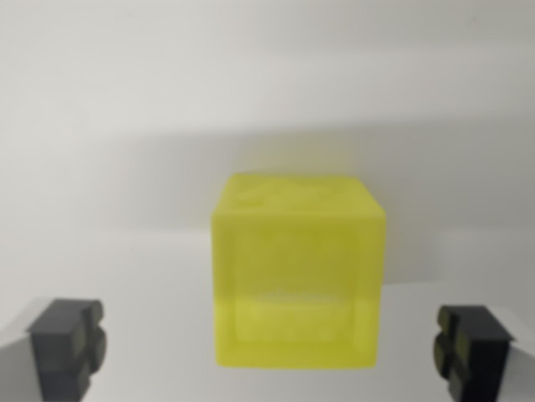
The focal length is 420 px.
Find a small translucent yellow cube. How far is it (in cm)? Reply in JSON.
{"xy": [298, 240], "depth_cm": 13.1}
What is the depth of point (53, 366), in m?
0.089
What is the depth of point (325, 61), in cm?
16.2
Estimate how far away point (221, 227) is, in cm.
12.9
